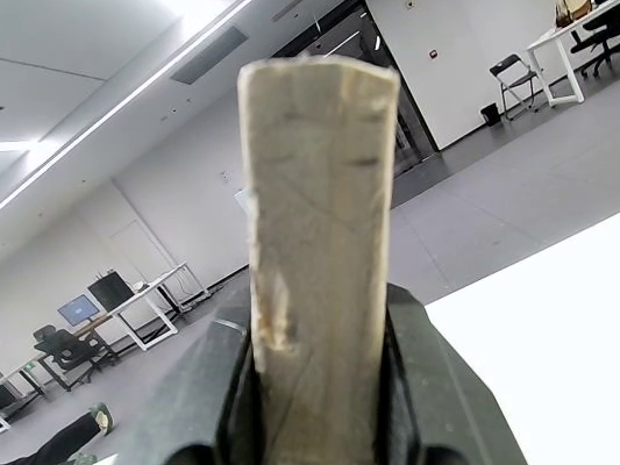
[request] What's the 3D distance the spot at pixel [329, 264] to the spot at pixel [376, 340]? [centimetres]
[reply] 1.6 centimetres
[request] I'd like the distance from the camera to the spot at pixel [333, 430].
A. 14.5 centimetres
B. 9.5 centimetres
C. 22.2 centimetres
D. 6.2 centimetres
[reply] D.
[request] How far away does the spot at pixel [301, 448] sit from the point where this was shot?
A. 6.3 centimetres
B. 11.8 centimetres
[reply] A.
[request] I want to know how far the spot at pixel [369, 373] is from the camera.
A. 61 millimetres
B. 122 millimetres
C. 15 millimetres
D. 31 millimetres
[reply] A.
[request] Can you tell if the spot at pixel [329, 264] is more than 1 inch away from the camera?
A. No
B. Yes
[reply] B.
